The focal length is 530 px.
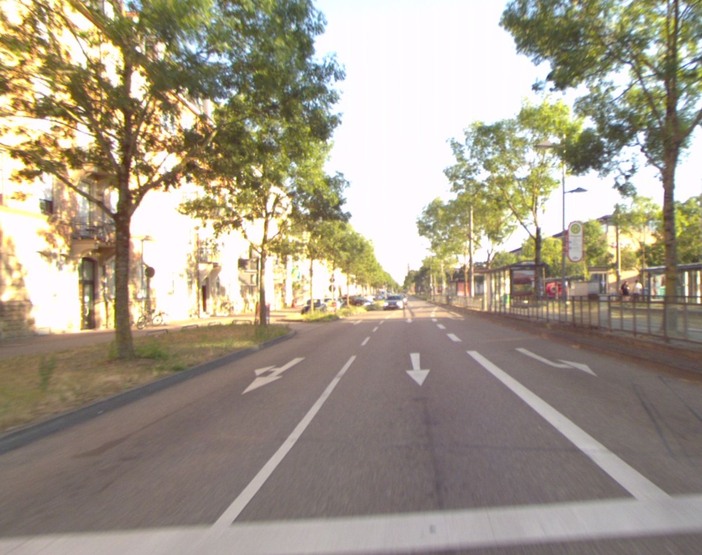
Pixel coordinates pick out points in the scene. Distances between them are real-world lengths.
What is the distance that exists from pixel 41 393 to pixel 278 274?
2142 inches

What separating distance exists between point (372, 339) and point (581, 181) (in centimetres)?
917

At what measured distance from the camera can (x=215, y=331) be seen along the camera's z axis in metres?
24.3

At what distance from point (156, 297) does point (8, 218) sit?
12.2 meters

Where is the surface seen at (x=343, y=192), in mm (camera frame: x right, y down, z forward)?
(-107, -3974, 25152)

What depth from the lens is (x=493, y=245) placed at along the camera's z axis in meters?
35.0

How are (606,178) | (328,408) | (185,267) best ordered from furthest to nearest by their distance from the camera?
(185,267) > (606,178) > (328,408)

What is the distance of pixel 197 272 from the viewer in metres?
39.8

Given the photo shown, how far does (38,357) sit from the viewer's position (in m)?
15.7

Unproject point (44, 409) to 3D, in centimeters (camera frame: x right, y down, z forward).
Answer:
(-433, 192, 828)

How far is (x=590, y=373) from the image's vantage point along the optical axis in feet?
31.8

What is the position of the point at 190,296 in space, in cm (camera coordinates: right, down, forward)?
(-1068, 138, 3858)

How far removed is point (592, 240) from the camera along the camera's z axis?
4630cm

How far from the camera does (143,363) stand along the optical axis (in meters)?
12.3

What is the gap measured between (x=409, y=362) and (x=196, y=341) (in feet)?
32.0

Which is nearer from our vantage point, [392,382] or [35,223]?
[392,382]

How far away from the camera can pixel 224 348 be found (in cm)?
1642

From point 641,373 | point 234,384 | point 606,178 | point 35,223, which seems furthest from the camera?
point 35,223

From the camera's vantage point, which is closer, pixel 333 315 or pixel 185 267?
pixel 333 315

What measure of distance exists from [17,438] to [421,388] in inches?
223

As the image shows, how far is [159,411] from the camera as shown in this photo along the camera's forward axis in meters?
8.65

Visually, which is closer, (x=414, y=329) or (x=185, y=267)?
(x=414, y=329)

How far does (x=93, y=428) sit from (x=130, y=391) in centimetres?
193
